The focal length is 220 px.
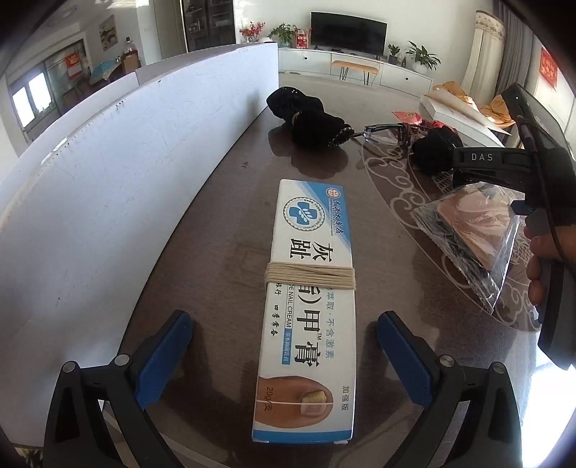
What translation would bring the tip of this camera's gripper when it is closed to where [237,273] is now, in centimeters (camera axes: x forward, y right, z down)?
(0.3, -2.7, -2.1)

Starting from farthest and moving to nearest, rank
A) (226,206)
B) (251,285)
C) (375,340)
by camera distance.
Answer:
(226,206), (251,285), (375,340)

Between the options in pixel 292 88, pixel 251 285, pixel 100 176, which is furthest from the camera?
pixel 292 88

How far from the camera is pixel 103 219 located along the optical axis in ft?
0.271

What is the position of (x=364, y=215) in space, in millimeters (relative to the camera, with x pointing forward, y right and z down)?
(158, 62, -26)

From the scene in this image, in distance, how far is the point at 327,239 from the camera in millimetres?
114

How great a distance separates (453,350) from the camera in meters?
0.099

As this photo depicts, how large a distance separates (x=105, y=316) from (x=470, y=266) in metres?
0.254

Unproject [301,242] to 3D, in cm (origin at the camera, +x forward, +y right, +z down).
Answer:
(11.2, 1.0, -0.4)

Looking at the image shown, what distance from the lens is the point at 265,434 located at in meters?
0.064

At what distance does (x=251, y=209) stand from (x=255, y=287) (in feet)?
0.204

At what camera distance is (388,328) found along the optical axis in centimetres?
9.7

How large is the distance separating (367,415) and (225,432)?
74mm

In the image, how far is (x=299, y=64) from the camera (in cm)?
197.9

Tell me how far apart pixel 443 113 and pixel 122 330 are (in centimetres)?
56.2

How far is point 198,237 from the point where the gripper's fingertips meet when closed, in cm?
7.5

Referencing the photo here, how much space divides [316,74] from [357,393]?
2.943m

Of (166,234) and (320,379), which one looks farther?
(166,234)

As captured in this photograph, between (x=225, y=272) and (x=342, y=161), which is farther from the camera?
(x=342, y=161)

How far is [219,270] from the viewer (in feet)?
0.440

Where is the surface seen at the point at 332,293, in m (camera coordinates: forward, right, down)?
(0.099, 0.023, 0.020)

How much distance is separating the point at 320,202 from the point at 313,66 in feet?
9.327

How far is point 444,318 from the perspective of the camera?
11.1cm

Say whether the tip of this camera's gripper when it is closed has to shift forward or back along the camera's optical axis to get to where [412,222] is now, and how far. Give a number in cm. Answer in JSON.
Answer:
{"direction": "forward", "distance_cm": 2.5}

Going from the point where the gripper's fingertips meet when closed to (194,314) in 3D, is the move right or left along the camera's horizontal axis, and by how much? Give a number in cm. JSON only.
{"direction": "left", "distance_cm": 5.0}

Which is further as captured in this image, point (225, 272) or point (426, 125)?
point (426, 125)

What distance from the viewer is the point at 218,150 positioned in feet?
0.610
